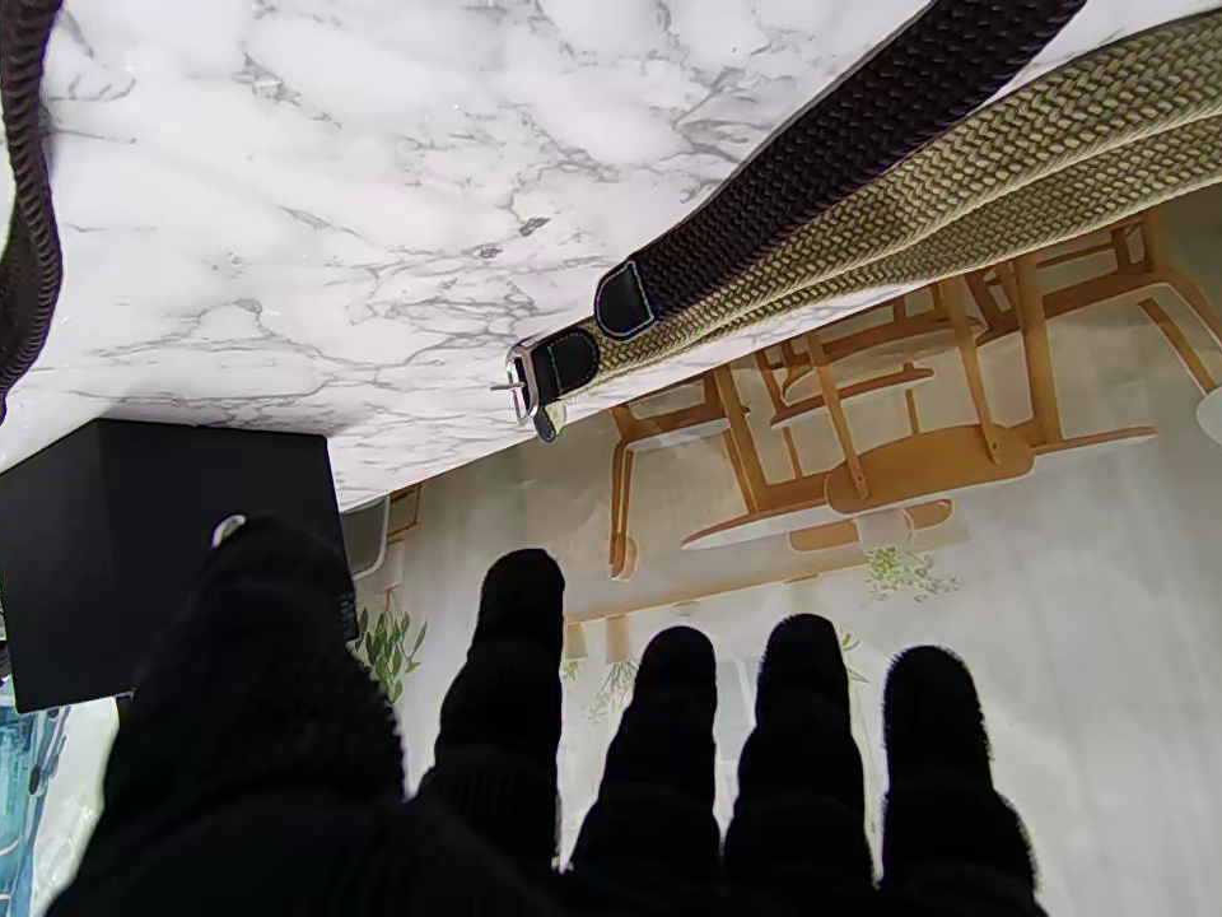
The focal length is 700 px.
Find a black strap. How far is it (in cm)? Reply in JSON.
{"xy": [940, 68], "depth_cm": 21.1}
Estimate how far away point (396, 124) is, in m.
0.199
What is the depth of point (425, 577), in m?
0.906
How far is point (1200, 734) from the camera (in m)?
0.529
